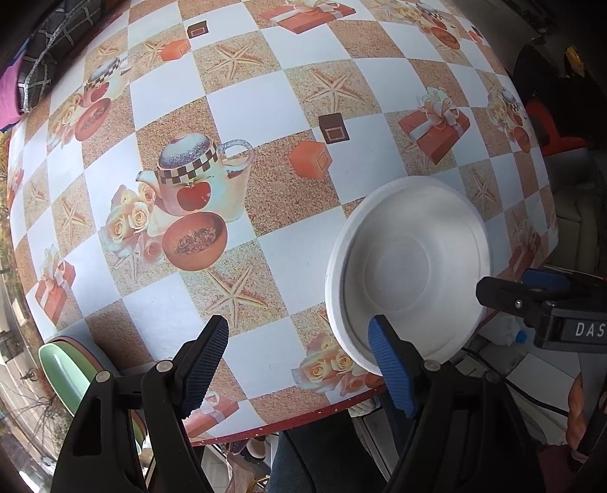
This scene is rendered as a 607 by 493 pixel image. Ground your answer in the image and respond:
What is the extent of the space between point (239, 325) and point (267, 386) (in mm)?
67

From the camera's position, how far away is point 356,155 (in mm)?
179

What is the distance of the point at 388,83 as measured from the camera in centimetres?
17.1

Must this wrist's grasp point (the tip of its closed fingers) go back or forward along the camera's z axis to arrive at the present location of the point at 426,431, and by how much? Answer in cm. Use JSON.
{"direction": "back", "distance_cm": 8.8}

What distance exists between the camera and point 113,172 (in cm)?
14.9

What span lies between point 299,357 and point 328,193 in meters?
0.142

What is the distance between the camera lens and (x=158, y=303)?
6.73 inches

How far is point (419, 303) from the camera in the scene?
0.613 ft

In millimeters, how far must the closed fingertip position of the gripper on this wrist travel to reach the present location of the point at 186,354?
68

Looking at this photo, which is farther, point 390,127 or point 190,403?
point 390,127

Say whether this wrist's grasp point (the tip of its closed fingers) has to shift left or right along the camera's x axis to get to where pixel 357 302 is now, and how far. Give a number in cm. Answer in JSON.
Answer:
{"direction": "right", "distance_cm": 4.5}

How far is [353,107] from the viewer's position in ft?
0.565

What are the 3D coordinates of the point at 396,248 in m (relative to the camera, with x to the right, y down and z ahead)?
(0.080, -0.007, 0.182)

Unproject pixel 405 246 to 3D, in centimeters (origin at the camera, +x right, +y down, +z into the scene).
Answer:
(8.9, -0.9, 18.2)

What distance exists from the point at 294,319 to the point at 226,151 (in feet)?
0.480

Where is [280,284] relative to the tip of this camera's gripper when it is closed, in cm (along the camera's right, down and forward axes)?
(-1.4, -1.4, 5.4)

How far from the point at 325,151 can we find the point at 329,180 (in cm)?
2.5

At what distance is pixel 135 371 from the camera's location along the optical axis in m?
0.173

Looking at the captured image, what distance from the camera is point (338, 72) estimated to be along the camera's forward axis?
165mm

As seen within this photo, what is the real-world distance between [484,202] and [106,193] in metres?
0.387

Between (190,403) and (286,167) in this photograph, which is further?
(286,167)

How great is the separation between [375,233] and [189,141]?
0.165 metres

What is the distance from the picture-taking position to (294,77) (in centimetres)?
16.2

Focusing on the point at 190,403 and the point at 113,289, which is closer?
the point at 190,403

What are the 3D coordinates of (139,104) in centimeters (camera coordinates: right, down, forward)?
(-14.6, -14.0, 14.3)
